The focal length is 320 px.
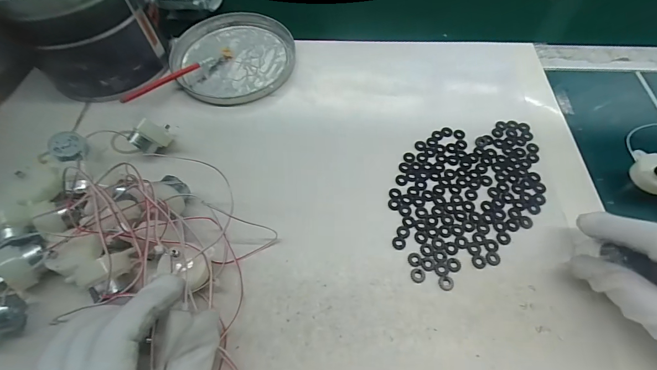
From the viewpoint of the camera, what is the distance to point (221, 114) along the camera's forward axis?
0.316 m

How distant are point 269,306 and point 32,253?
0.553 feet

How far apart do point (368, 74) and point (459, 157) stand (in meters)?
0.130

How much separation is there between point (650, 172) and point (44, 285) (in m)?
0.467

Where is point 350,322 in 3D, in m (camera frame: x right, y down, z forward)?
(0.015, 0.096, 0.217)

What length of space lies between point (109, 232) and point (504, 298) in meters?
0.285

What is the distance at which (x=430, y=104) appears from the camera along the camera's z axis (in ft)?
1.031

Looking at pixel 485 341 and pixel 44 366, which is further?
pixel 485 341

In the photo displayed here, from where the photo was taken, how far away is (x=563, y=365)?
0.660ft

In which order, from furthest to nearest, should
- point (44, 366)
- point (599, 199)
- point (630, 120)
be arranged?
1. point (630, 120)
2. point (599, 199)
3. point (44, 366)

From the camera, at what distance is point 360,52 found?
1.145ft

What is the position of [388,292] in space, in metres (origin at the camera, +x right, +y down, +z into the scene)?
(0.044, 0.078, 0.228)

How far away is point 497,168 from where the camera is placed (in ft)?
0.909

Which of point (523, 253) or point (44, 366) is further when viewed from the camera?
point (523, 253)

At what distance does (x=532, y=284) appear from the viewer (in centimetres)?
22.7

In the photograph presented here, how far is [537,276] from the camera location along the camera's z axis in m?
0.230

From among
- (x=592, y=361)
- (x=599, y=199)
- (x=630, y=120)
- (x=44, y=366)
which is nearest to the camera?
(x=44, y=366)

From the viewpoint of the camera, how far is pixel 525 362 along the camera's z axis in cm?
20.1

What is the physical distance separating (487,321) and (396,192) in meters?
0.115

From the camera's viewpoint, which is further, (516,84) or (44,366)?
(516,84)

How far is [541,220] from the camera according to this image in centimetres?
25.1

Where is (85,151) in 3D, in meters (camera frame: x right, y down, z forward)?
(-0.209, -0.028, 0.278)

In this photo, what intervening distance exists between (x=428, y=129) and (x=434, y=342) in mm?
185
